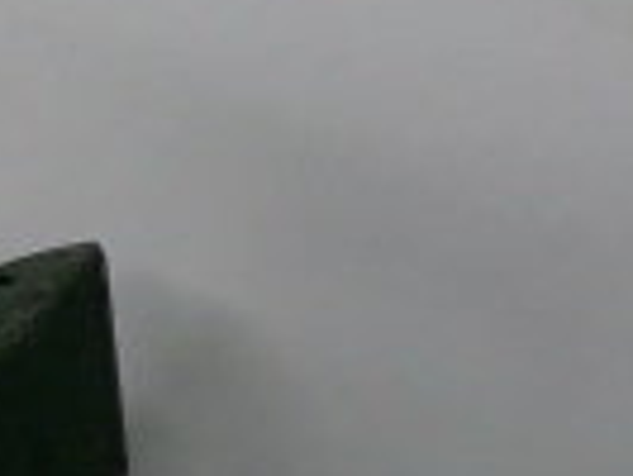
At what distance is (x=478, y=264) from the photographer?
123mm

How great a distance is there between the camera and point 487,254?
123 mm

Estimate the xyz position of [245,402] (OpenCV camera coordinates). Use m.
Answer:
(-0.008, 0.019, 0.118)

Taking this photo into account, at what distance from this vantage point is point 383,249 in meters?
0.125

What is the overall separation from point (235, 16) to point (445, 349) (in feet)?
0.176

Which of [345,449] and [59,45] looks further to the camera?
[59,45]

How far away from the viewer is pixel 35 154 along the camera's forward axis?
134 millimetres

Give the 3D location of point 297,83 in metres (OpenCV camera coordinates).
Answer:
(-0.002, -0.020, 0.135)

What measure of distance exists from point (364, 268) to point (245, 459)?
0.086 feet

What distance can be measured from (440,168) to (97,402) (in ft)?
0.181

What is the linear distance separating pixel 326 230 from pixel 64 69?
4.1cm

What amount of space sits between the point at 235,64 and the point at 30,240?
0.034 meters

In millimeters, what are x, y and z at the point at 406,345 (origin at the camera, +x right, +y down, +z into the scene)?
(11, 12, 119)

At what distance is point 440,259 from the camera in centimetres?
12.3

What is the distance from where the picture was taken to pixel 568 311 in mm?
119

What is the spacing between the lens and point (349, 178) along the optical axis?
12.9cm

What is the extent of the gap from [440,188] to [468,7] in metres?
0.027

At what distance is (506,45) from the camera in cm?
13.5

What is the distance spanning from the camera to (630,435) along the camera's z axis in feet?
0.368
